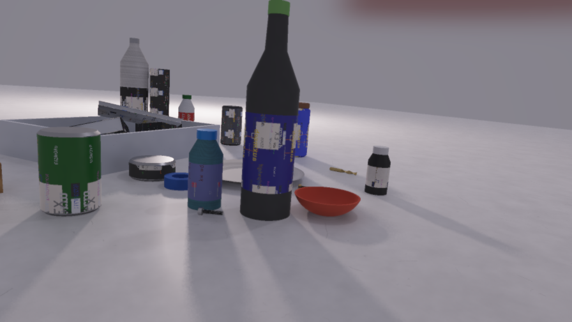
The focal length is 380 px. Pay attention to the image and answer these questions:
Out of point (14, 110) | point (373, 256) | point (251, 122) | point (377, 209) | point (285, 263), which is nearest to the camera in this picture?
point (285, 263)

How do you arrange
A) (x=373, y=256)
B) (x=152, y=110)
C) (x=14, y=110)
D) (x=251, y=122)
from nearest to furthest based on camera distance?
(x=373, y=256)
(x=251, y=122)
(x=152, y=110)
(x=14, y=110)

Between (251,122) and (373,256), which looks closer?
(373,256)

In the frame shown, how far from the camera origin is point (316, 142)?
56.10 inches

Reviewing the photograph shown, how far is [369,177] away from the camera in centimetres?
72.5

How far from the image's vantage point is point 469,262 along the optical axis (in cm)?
44.8

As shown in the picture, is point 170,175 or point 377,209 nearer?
point 377,209

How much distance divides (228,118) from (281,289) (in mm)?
867

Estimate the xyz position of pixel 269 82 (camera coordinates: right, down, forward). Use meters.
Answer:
(-0.022, -0.105, 0.502)

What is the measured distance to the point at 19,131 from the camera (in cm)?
78.3

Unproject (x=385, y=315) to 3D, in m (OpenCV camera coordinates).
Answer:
(0.086, 0.133, 0.324)

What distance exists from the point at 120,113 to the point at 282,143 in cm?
58.8

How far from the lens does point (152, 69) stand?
4.055 ft

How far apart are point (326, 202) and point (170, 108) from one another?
2150 mm

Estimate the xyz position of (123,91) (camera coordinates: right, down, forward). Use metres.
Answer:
(-0.525, -0.224, 1.216)

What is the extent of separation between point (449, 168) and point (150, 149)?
806mm

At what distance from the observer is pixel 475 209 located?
673 millimetres

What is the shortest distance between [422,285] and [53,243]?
39.6 centimetres

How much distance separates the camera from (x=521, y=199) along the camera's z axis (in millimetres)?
780

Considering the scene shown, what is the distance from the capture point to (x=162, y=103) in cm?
126.7

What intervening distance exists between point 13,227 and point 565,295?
0.616 metres

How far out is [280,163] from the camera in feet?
1.717

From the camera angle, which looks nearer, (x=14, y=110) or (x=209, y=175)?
(x=209, y=175)
